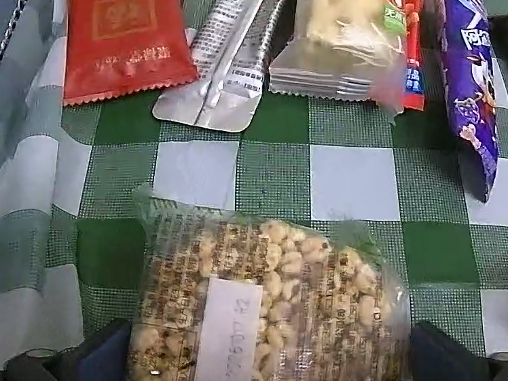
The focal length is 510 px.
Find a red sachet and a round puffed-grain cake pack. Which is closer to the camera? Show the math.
Red sachet: pixel (125, 38), depth: about 20.0 cm
Round puffed-grain cake pack: pixel (264, 337), depth: about 12.4 cm
Depths: 12.4 < 20.0
Closer to the camera: round puffed-grain cake pack
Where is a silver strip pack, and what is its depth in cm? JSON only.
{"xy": [244, 17], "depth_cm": 21.2}
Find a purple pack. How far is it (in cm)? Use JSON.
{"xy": [468, 65], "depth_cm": 18.7}
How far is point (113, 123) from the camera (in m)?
0.196
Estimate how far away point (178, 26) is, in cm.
20.6
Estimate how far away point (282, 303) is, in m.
0.129
